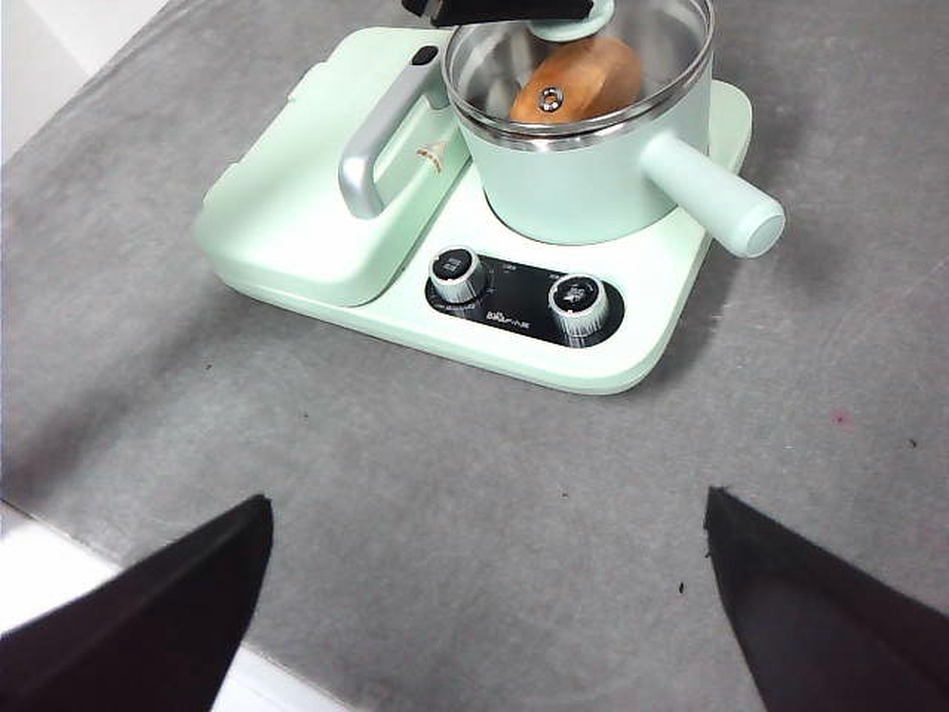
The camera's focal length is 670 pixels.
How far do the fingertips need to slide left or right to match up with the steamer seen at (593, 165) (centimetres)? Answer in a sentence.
I need to move sideways to line up with the steamer seen at (593, 165), and the move is 6 centimetres to the right.

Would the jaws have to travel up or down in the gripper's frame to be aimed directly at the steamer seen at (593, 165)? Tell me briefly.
The gripper should go up.

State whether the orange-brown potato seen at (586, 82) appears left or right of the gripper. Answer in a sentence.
To grasp the orange-brown potato seen at (586, 82), the jaws have to slide right.

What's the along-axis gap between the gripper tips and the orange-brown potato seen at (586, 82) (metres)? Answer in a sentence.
Ignoring sideways offset, the orange-brown potato seen at (586, 82) is ahead of the fingertips along the tool axis by 0.31 metres.

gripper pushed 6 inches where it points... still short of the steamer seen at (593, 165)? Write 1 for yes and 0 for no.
1

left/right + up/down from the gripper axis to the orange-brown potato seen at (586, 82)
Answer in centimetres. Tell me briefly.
You'd move 6 centimetres to the right and 8 centimetres up.

